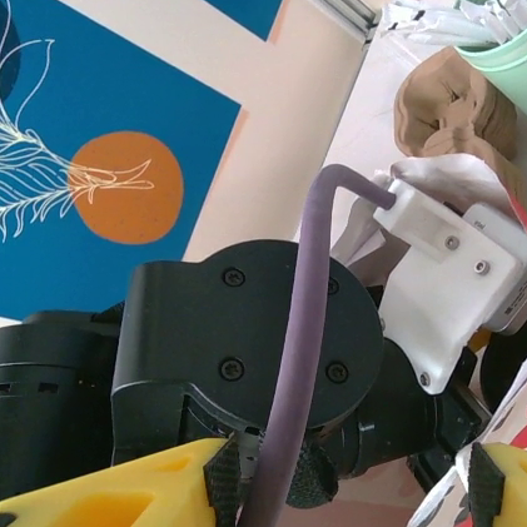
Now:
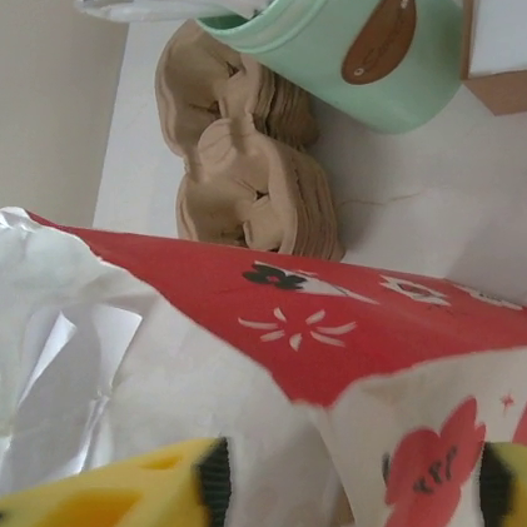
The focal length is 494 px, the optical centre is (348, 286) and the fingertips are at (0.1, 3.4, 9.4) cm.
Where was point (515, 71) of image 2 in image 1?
out of view
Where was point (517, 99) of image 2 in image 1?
out of view
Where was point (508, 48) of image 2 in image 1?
out of view
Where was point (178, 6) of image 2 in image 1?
[450, 35]
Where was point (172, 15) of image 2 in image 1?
[441, 42]
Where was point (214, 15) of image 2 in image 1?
[468, 45]
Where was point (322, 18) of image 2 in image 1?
out of view
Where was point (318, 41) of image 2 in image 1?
out of view
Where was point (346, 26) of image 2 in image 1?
out of view
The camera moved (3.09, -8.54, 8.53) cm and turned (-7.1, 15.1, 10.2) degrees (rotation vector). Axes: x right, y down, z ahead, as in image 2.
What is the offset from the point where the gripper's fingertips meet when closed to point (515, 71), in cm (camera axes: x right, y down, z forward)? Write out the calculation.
Match in image 1: out of view, so can't triangulate
Depth by eye ≈ 26.5 cm
Right of the camera ≈ 9.1 cm
Down from the camera ≈ -11.6 cm
Offset = (right, down, depth) - fingertips = (9.1, -11.6, 26.5) - (0.1, 3.4, 9.4) = (9.0, -15.0, 17.1) cm
If I closed now, would that point be between the fingertips? no
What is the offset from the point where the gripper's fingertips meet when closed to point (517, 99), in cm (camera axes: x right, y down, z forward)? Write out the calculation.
Match in image 1: out of view, so can't triangulate
Depth by eye ≈ 29.5 cm
Right of the camera ≈ 10.2 cm
Down from the camera ≈ -11.3 cm
Offset = (right, down, depth) - fingertips = (10.2, -11.3, 29.5) - (0.1, 3.4, 9.4) = (10.1, -14.7, 20.1) cm
If I closed now, would that point be between the fingertips? no
